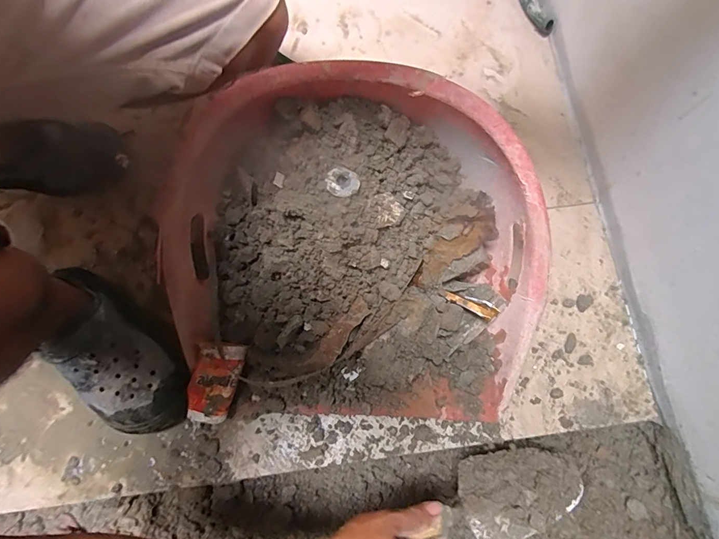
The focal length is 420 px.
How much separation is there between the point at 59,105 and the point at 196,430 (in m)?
0.39

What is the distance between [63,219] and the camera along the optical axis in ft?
2.06

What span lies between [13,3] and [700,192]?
0.64 m

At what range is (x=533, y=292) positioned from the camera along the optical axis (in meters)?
0.47

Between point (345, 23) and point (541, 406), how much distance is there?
2.138 ft

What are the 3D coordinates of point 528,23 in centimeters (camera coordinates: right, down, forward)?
(27.5, -40.0, 64.9)

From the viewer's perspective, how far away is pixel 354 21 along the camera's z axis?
2.228 feet

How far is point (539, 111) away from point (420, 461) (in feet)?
1.77

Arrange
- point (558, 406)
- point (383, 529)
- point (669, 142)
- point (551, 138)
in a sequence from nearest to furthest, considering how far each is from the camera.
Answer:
1. point (383, 529)
2. point (669, 142)
3. point (558, 406)
4. point (551, 138)

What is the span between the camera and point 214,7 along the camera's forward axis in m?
0.44

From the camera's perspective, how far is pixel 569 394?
505mm

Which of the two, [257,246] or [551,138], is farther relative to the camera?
[551,138]

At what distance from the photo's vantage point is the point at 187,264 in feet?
1.73

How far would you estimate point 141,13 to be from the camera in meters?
0.42

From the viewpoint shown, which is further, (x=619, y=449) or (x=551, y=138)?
(x=551, y=138)

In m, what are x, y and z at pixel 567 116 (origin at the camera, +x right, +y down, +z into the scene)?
(0.318, -0.233, 0.606)

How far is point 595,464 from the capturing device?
51.7 cm

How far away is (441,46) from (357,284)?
43.6 centimetres

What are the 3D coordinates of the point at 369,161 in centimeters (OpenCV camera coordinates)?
(1.4, -12.3, 47.3)

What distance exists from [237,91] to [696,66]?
0.45m

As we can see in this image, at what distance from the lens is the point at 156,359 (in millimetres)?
526

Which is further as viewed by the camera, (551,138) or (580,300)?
(551,138)

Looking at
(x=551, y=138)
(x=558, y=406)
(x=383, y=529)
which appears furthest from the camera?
(x=551, y=138)
